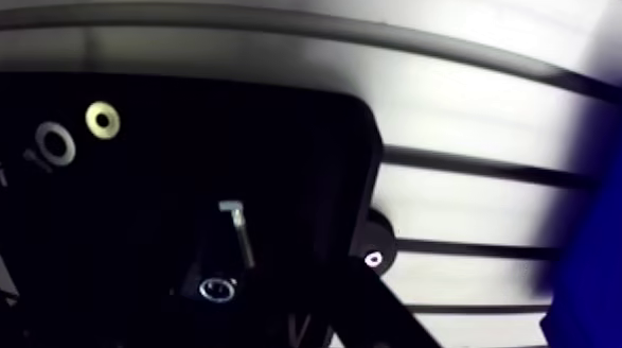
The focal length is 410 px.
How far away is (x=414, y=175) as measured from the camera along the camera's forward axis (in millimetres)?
179

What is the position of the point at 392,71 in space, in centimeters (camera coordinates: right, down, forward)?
(3.2, -4.0, 15.4)

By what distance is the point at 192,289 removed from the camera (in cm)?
19.6

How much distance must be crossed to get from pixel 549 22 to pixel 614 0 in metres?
0.038

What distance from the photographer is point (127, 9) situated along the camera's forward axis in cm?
14.2

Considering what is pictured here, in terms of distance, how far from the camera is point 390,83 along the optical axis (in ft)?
0.512

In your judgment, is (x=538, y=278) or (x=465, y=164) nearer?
(x=465, y=164)

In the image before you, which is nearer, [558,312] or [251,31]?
[251,31]

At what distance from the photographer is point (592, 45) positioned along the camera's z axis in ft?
0.462

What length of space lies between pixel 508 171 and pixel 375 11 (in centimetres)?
10.2

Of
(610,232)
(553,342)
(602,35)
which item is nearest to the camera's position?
(602,35)

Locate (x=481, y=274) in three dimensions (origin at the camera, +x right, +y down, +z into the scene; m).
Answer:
(0.098, 0.057, 0.213)

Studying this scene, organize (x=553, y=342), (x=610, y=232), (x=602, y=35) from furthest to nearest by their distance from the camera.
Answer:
1. (x=553, y=342)
2. (x=610, y=232)
3. (x=602, y=35)

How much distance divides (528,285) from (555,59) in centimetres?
14.3

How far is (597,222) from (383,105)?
13.6 centimetres

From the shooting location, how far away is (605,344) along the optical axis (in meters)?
0.152

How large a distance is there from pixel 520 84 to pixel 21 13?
0.732 ft

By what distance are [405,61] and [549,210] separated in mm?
117

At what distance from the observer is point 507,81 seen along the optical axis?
15.4 cm

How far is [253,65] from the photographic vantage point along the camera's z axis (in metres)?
0.152

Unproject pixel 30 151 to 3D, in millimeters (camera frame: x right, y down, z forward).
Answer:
(-133, -12, 159)

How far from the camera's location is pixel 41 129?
6.15 inches

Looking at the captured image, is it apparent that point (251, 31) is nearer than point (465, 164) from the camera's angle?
Yes
